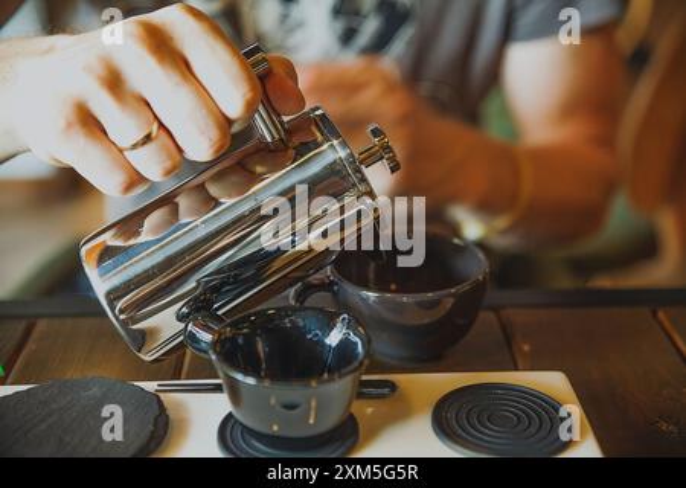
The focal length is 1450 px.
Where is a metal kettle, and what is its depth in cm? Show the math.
Pixel: (227, 232)
Edge pixels: (112, 317), (377, 128)
Size in the image = sqrt((377 - 112)^2 + (317 - 128)^2) = 325 px
Real size ≈ 19.8 cm
Depth = focal length * real size / size in the image = 1450 * 19.8 / 325 = 88.3 cm
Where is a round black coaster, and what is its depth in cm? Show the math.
Pixel: (285, 446)
Edge pixels: (218, 439), (355, 441)
Size in the image = sqrt((355 - 218)^2 + (441 - 439)^2) = 137 px
Real size ≈ 8.1 cm
Depth = focal length * real size / size in the image = 1450 * 8.1 / 137 = 85.7 cm
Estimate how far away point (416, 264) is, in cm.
102.3
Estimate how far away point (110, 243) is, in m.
0.879
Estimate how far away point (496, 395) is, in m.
0.906
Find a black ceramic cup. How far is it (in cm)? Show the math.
Pixel: (407, 298)
Edge pixels: (291, 298), (484, 295)
Size in the image = sqrt((484 - 291)^2 + (298 - 295)^2) = 193 px
Real size ≈ 12.8 cm
Depth = focal length * real size / size in the image = 1450 * 12.8 / 193 = 96.2 cm
